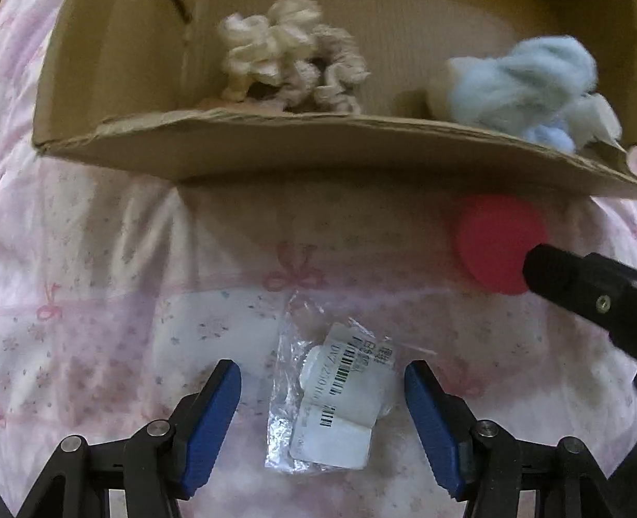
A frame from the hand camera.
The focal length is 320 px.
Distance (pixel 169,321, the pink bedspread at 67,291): 5.7 cm
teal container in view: no
